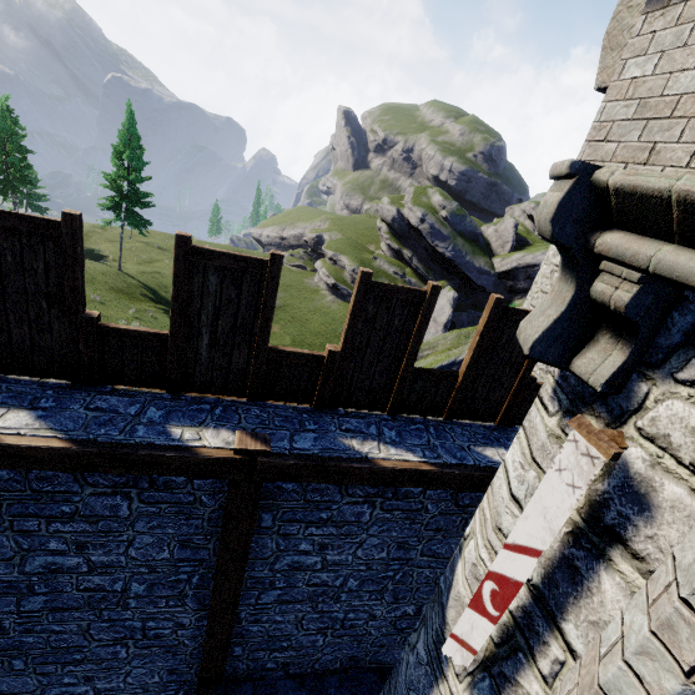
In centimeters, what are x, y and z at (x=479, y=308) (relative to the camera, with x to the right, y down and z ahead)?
(1737, -514, 5240)

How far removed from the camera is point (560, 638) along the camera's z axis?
3027 mm

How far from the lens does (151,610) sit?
5573 millimetres

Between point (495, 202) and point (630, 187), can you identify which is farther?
point (495, 202)

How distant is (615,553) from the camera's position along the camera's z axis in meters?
2.71

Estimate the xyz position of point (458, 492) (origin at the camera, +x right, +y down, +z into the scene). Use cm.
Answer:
(155, 201, 556)

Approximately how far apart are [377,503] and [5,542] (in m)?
4.40

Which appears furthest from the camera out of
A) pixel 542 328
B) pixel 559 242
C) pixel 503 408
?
pixel 503 408

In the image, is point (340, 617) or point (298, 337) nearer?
point (340, 617)

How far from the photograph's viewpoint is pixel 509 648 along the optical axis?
3505 millimetres

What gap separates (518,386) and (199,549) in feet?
16.6

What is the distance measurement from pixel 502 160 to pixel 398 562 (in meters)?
82.2

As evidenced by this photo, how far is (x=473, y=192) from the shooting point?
2713 inches

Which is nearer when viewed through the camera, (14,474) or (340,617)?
(14,474)

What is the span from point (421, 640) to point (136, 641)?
4.14 meters

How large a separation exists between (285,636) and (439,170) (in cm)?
7435

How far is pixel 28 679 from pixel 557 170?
359 inches

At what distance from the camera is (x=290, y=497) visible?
5.04 m

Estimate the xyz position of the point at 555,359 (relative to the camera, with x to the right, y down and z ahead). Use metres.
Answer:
(1.63, 0.09, 3.12)

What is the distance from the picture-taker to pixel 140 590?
5.35m

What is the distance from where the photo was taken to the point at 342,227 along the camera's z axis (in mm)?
62256

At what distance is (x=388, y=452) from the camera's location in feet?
16.8

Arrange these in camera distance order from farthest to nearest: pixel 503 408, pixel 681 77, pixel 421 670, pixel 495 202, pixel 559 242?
pixel 495 202, pixel 503 408, pixel 421 670, pixel 559 242, pixel 681 77
